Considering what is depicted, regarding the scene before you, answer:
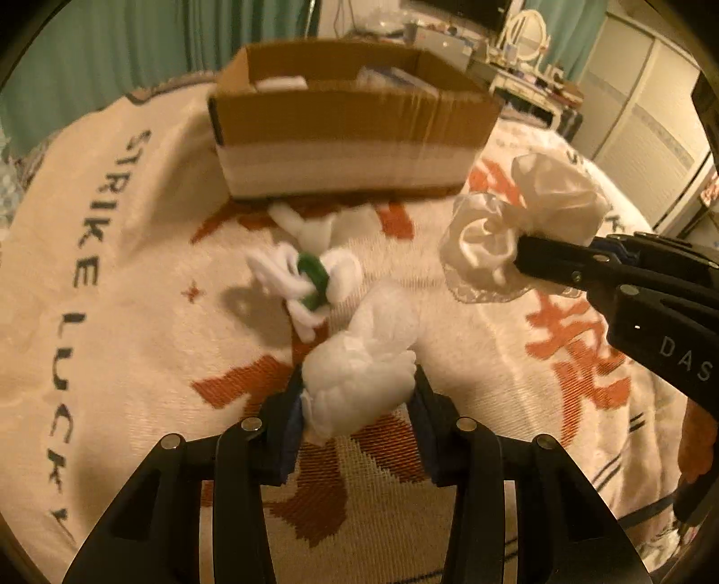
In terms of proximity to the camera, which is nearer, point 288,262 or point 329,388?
point 329,388

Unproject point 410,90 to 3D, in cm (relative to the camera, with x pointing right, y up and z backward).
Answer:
(3.4, 13.5, -13.7)

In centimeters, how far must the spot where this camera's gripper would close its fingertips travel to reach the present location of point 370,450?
4.6

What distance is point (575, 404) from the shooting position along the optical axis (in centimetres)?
14.5

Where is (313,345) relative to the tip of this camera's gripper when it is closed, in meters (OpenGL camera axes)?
(-0.027, 0.008, -0.040)

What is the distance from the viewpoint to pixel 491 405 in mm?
152

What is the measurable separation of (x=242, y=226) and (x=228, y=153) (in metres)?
0.06

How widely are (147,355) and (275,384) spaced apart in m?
0.10

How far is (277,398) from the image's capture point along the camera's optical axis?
3.55 inches

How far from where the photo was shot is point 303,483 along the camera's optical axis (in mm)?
125

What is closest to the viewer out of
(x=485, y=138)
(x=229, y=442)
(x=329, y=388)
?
(x=229, y=442)

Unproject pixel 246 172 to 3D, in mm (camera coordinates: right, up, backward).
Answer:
(-79, 92, -171)

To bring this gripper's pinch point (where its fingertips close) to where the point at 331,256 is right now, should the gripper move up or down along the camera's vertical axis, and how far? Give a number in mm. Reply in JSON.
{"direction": "up", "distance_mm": 63}

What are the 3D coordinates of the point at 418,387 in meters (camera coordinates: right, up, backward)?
(0.023, -0.032, -0.099)

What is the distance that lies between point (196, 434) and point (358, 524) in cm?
10.8

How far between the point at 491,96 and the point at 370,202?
14.6 centimetres

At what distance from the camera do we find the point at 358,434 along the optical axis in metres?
0.14

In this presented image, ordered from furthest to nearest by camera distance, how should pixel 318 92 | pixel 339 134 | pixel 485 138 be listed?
pixel 485 138
pixel 339 134
pixel 318 92

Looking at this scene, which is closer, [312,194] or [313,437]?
[313,437]

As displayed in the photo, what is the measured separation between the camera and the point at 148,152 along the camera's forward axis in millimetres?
225

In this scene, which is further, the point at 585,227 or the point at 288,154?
the point at 288,154

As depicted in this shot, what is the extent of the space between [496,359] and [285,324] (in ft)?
0.48

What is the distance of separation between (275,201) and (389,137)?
10.1 cm

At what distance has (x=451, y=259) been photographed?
0.11 metres

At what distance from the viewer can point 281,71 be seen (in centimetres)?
22.7

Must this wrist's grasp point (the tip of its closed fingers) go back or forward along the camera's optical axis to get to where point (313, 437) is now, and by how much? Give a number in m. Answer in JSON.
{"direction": "back", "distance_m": 0.035}

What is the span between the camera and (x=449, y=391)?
0.16 metres
